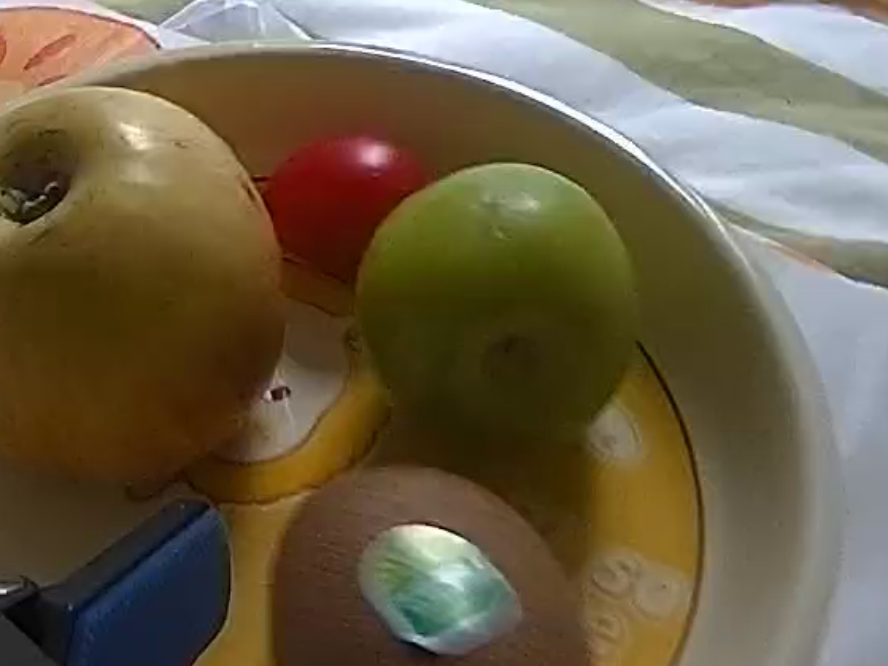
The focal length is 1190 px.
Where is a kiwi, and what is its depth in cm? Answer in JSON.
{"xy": [429, 639], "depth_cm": 16.1}
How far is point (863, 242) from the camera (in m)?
0.537
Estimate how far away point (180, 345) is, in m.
0.187
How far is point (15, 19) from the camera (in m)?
0.313
